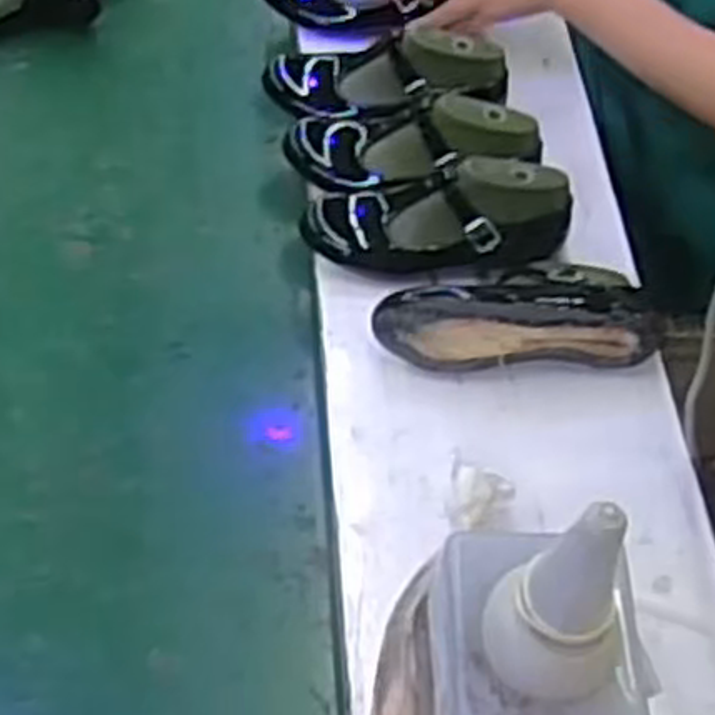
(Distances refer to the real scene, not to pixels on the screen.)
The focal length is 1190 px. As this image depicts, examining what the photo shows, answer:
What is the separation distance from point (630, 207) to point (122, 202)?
49.2 centimetres

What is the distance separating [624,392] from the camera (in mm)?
865

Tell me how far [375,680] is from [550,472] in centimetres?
21.6

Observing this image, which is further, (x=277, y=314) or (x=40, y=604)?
(x=277, y=314)

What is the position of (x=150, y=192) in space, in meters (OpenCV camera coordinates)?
(-0.180, -0.144, 1.027)

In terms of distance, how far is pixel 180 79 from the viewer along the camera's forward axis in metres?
1.110

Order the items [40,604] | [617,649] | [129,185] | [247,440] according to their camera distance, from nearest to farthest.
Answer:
[617,649] < [40,604] < [247,440] < [129,185]

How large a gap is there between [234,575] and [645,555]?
0.277 meters

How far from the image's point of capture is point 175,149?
1055 mm

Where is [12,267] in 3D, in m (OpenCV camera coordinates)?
(-0.288, -0.075, 0.982)

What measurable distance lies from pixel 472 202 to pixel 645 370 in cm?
17.4

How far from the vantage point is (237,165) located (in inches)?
41.18

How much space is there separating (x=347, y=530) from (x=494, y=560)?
16.7 cm

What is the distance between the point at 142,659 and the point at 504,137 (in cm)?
46.2

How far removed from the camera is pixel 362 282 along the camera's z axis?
909 mm

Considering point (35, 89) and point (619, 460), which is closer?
point (619, 460)

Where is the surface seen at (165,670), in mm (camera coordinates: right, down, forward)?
(-126, 206, 786)

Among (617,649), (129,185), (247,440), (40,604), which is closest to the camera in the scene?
(617,649)

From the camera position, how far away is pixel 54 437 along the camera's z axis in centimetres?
88.7

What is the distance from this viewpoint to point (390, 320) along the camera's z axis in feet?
2.752

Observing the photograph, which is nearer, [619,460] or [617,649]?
[617,649]

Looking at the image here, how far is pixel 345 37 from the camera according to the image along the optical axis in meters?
1.057

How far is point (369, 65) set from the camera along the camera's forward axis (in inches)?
38.27
